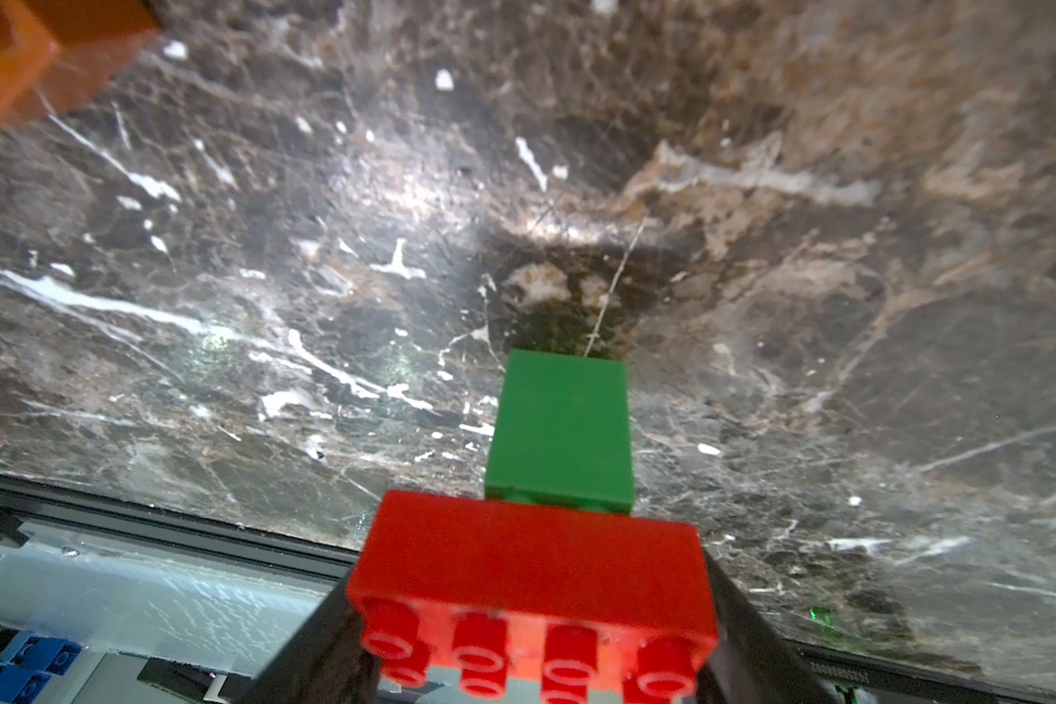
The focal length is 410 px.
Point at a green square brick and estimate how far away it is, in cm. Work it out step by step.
Position in the image: (560, 451)
Opposite edges: (496, 423), (629, 439)
Size in pixels = √((629 − 496)² + (439 − 423)²) = 134 px
Physical size ≈ 3.1 cm
Depth = focal length × physical size / size in pixels = 410 × 3.1 / 134 = 9.5 cm
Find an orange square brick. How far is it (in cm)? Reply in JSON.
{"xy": [56, 42], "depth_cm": 6.1}
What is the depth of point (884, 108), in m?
0.069
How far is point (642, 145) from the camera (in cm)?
7.7
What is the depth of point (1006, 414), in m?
0.107
